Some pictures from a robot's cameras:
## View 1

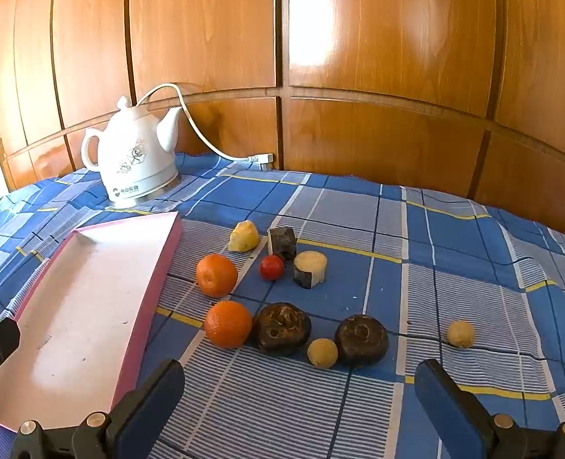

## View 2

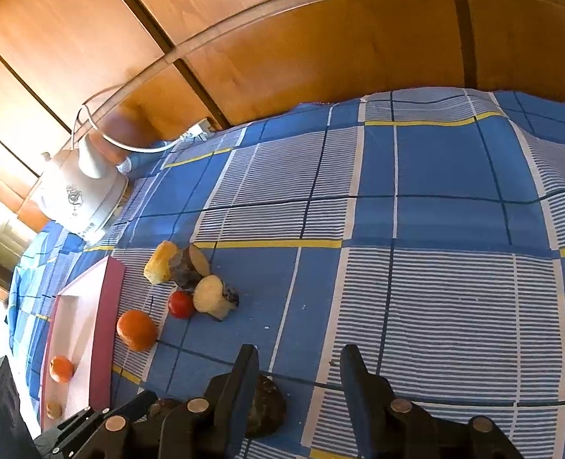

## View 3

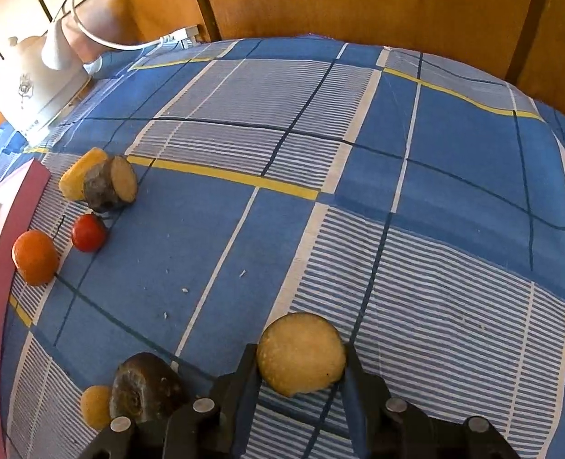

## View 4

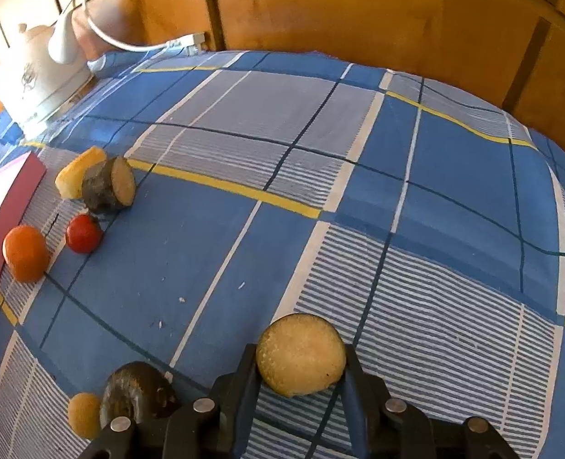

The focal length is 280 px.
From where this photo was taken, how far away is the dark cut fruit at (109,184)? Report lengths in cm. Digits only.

15.3

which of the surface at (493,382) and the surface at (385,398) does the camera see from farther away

surface at (493,382)

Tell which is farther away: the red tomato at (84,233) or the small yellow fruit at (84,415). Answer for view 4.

red tomato

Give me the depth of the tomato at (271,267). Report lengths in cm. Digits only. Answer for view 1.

28.2

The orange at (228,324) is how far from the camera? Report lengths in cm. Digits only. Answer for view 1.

20.5

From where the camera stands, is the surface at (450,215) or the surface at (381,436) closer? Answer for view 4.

surface at (381,436)

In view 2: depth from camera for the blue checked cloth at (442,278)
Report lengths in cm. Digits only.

16.9

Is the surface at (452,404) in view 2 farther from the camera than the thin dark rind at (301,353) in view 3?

yes

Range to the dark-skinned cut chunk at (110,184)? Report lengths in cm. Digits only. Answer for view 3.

15.7

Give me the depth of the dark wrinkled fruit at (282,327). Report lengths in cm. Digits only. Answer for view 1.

21.1

